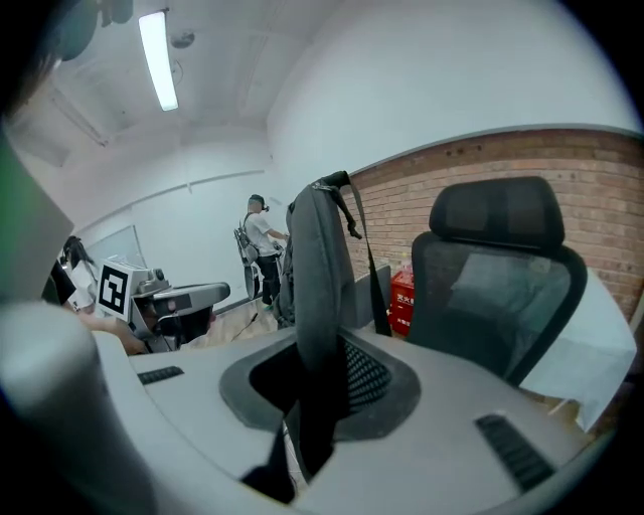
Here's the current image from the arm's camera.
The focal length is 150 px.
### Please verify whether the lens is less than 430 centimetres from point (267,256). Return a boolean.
True

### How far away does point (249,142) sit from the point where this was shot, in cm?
Around 207.7 centimetres

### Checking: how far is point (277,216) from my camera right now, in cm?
Around 251.1 centimetres

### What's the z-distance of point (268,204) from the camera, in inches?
Around 94.8 inches

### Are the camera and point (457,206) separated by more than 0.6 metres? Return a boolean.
False

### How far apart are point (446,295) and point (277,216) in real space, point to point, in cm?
Around 253.3 centimetres

